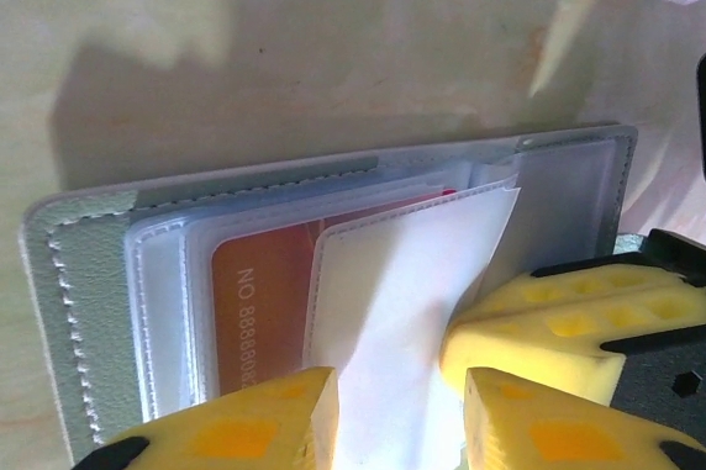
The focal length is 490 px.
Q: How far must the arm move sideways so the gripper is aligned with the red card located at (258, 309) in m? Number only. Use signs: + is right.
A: -0.024
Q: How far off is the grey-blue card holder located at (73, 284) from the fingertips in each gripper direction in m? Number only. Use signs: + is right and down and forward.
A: -0.050, -0.027, -0.012
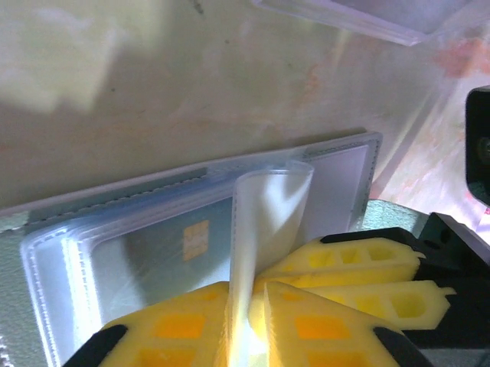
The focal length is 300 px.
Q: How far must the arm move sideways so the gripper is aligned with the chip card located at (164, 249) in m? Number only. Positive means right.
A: -0.023
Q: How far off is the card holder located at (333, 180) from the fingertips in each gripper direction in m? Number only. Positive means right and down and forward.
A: 0.037, -0.009, 0.049
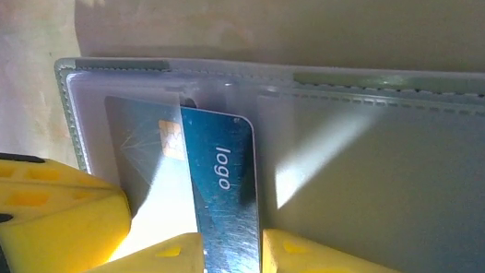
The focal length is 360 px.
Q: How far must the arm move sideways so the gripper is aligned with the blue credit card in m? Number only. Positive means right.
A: -0.003
